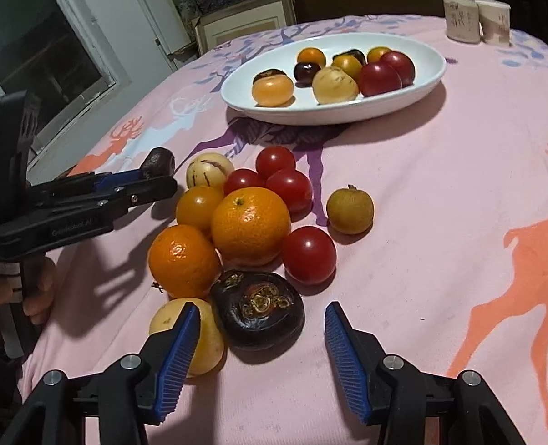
Q: The surface at x=139, y=153 is it farther from camera than the surface at x=167, y=356? Write 1 for yes and 0 for no.
A: 1
Q: How far does the surface at x=207, y=31 lie from the point of view of this shot? Report lengths in cm.
A: 135.4 cm.
Q: which one closer to camera, the surface at x=272, y=412 or the surface at x=491, y=160?
A: The surface at x=272, y=412.
Q: How far off is the surface at x=237, y=276 from whoever took this picture? Report lengths in cm.
A: 13.6 cm.
Q: If I'm looking through this camera, how far away is the surface at x=330, y=252? Report lengths in cm.
A: 14.0 cm.
Q: Measure the surface at x=139, y=153 to the surface at x=272, y=412, straight line. Report lengths in cm.
A: 32.8 cm.
